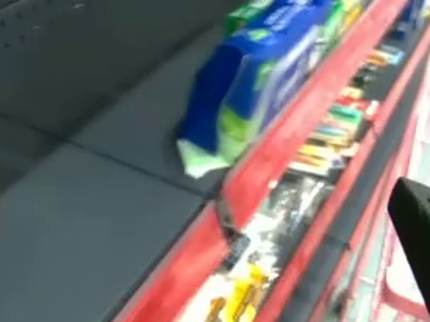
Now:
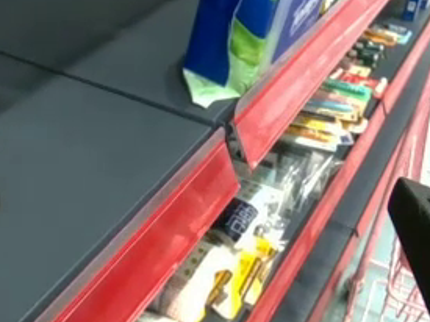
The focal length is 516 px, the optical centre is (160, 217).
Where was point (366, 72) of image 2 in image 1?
[358, 94]
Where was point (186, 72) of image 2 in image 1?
[180, 143]
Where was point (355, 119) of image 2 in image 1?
[346, 143]
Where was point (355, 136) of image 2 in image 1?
[346, 159]
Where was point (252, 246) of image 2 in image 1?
[246, 273]
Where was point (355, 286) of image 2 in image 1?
[347, 300]
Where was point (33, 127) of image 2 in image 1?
[44, 199]
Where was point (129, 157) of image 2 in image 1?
[130, 230]
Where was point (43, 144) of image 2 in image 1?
[53, 217]
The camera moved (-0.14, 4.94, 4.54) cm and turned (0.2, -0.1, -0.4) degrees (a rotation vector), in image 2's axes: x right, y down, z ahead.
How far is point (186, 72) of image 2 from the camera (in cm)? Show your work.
Match in image 1: (180, 143)
Lens distortion: small
Without the rotation = (180, 143) rotated by (-0.2, 0.1, 0.4) degrees = (181, 145)
Shift in y = 145 - 72 = 73 px
Pixels from centre = 145 - 217 = -72 px
Depth = (focal length * move down - pixels from centre * move ahead) / shift = (516 * 4.94 - (-72) * 4.54) / 73 = (2549.04 - (-326.88)) / 73 = 2875.92 / 73 = 39.4 cm
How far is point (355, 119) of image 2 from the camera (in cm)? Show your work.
Match in image 1: (346, 143)
Lens distortion: small
Without the rotation = (346, 143) rotated by (-0.2, 0.1, 0.4) degrees = (347, 146)
Shift in y = 146 - 119 = 27 px
Pixels from centre = 146 - 217 = -71 px
Depth = (focal length * move down - pixels from centre * move ahead) / shift = (516 * 4.94 - (-71) * 4.54) / 27 = (2549.04 - (-322.34)) / 27 = 2871.38 / 27 = 106.3 cm
